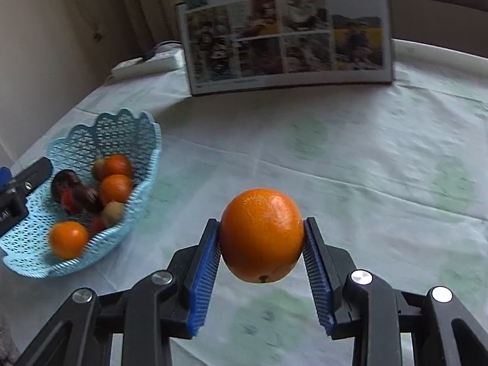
Can you estimate how wide the orange actually is (centimeters)?
Around 3.5cm, I'd say.

How long would a straight line from the worktop at [420, 174] to the orange at [261, 235] be (centimeters)?
Best guess: 18.2cm.

Which is further into the scene, the worktop or the orange?
The worktop is the more distant one.

